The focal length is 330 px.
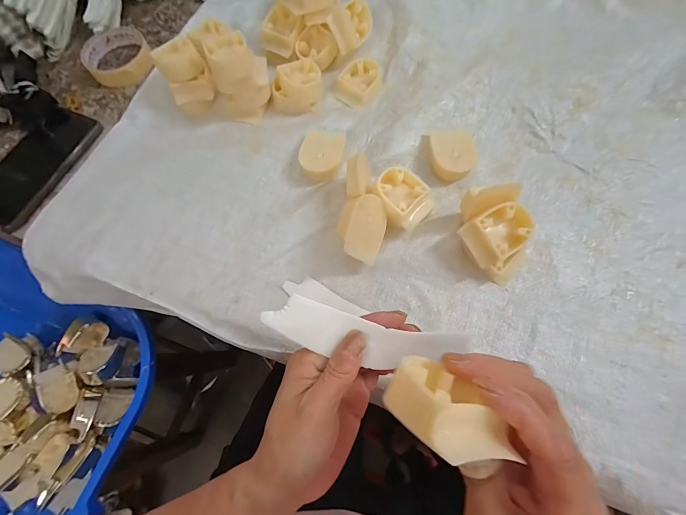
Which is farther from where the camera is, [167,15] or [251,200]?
[167,15]

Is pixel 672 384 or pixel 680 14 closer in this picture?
pixel 672 384

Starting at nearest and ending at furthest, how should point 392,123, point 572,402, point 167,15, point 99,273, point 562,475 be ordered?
point 562,475, point 572,402, point 99,273, point 392,123, point 167,15

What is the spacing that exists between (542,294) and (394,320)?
8.02 inches

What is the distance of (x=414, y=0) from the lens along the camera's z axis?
462 millimetres

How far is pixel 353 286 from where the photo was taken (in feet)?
1.13

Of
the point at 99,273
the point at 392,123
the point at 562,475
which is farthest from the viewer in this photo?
the point at 392,123

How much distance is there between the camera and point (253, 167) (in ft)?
1.30

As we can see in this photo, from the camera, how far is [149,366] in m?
0.41

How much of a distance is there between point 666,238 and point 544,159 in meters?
0.15

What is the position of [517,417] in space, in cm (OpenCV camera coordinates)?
(7.5, 6.9, 14.3)

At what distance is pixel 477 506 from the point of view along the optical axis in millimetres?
161

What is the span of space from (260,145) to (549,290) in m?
0.36

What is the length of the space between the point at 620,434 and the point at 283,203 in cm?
38.6

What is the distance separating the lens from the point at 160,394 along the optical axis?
0.77 meters

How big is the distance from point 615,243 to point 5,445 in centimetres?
85.6

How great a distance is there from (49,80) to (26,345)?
0.40 metres

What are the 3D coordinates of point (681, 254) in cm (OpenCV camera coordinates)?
(34.8, -0.3, 34.1)

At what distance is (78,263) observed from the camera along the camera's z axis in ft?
1.16

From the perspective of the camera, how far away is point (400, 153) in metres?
0.39

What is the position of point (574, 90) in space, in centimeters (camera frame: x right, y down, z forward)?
(28.4, -20.5, 40.7)

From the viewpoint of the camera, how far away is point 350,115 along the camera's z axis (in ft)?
1.38

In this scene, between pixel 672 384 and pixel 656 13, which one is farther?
pixel 656 13
